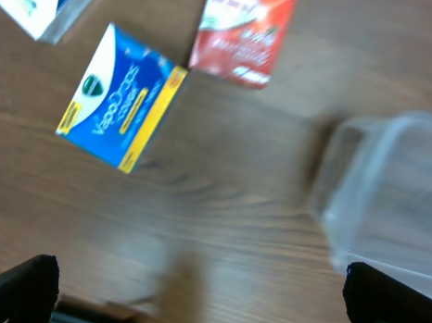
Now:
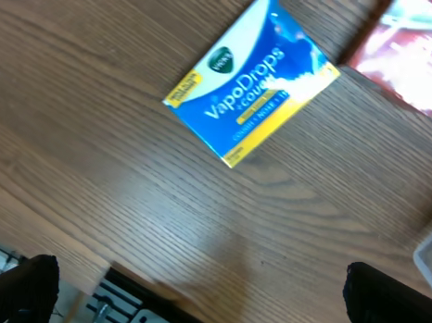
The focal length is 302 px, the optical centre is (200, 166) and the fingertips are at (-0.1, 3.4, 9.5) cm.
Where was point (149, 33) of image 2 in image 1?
[36, 81]
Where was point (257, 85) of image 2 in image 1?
[127, 98]
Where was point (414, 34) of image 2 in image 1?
[228, 31]
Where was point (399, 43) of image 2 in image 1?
[219, 40]
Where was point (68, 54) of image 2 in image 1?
out of view
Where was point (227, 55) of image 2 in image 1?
[95, 80]
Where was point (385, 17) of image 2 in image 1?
[201, 24]
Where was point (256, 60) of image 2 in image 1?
[120, 79]
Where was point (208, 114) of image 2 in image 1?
[95, 132]
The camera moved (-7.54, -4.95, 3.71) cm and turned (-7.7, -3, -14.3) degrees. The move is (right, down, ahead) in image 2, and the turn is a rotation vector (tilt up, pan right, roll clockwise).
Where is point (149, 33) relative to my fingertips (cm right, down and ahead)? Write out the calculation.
In image 1: (36, 81)
Lens distortion: small
Without the rotation = (36, 81) rotated by (7.7, 3, 14.3) degrees = (79, 0)
Disparity in x = 79 - 149 = -70 px
Pixels from centre = 79 - 200 = -121 px
Depth = (focal length × move right - pixels from centre × move ahead) / disparity = (302 × (-7.54) - (-121) × 3.71) / (-70) = (-2277.08 - (-448.91)) / (-70) = -1828.17 / (-70) = 26.1 cm
Right of the camera = (x - centre x) × depth / focal length = (149 - 200) × 26.1 / 302 = -4.4 cm
Down from the camera = (y - centre y) × depth / focal length = (33 - 166) × 26.1 / 302 = -11.5 cm
From the fingertips = (right, down, depth) - fingertips = (-4.4, -11.5, 26.1) - (-0.1, 3.4, 9.5) = (-4.3, -14.9, 16.6) cm
Between the fingers? no
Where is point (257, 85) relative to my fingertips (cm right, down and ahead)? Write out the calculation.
In image 1: (127, 98)
Lens distortion: small
Without the rotation = (127, 98) rotated by (7.7, 3, 14.3) degrees = (165, 40)
Disparity in x = 165 - 257 = -92 px
Pixels from centre = 165 - 200 = -35 px
Depth = (focal length × move right - pixels from centre × move ahead) / disparity = (302 × (-7.54) - (-35) × 3.71) / (-92) = (-2277.08 - (-129.85)) / (-92) = -2147.23 / (-92) = 23.3 cm
Right of the camera = (x - centre x) × depth / focal length = (257 - 200) × 23.3 / 302 = 4.4 cm
Down from the camera = (y - centre y) × depth / focal length = (85 - 166) × 23.3 / 302 = -6.2 cm
From the fingertips = (right, down, depth) - fingertips = (4.4, -6.2, 23.3) - (-0.1, 3.4, 9.5) = (4.5, -9.6, 13.8) cm
Between the fingers? no
